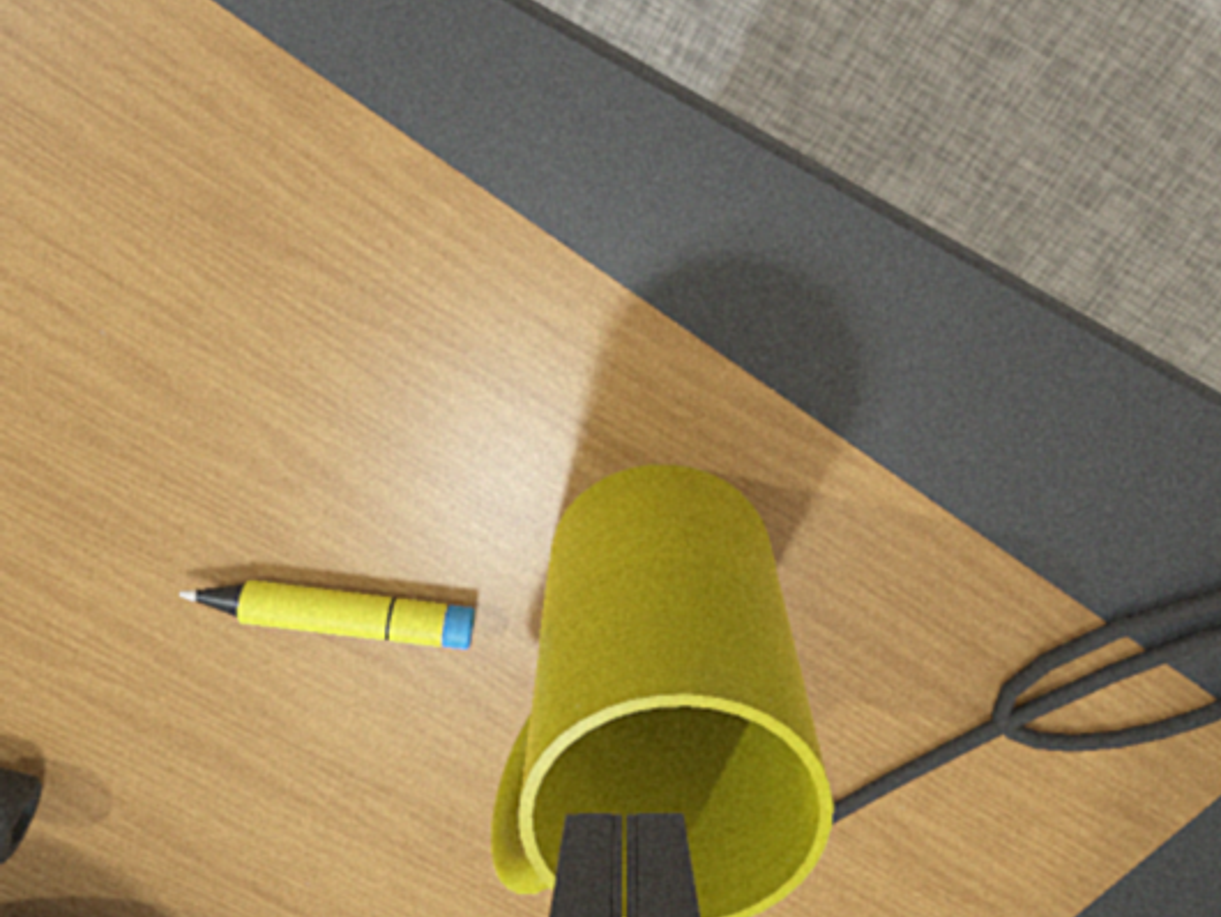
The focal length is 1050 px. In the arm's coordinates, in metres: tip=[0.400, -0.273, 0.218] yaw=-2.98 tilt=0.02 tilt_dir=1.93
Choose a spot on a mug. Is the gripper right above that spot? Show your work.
Mug: at (657, 634)
Where the gripper would land: (623, 313)
Gap right in the picture ≈ 0.009 m
Gap up in the picture ≈ -0.052 m
Picture right, in the arm's axes = (cos(yaw), sin(yaw)) = (cos(-2.98), sin(-2.98)) = (-0.987, -0.161)
Picture up, in the arm's axes = (-sin(yaw), cos(yaw)) = (0.161, -0.987)
Move = gap right * picture right + gap up * picture up = 0.009 * (-0.987, -0.161) + (-0.052) * (0.161, -0.987) = (-0.017, 0.050) m
Target = tip + move = (0.400, -0.273) + (-0.017, 0.050) = (0.383, -0.223) m
Length of the move = sqrt((-0.017)^2 + 0.050^2) = 0.053 m
Lined up (within 0.02 m)? 0.053 >= 0.02, so no
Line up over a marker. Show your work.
Marker: at (342, 614)
Where the gripper would land: (623, 313)
Gap right in the picture ≈ -0.094 m
Gap up in the picture ≈ -0.102 m
Picture right, in the arm's axes = (cos(yaw), sin(yaw)) = (cos(-2.98), sin(-2.98)) = (-0.987, -0.161)
Picture up, in the arm's axes = (-sin(yaw), cos(yaw)) = (0.161, -0.987)
Move = gap right * picture right + gap up * picture up = -0.094 * (-0.987, -0.161) + (-0.102) * (0.161, -0.987) = (0.076, 0.116) m
Target = tip + move = (0.400, -0.273) + (0.076, 0.116) = (0.476, -0.157) m
Length of the move = sqrt(0.076^2 + 0.116^2) = 0.139 m
Lined up before the move (within 0.02 m)? 0.139 >= 0.02, so no
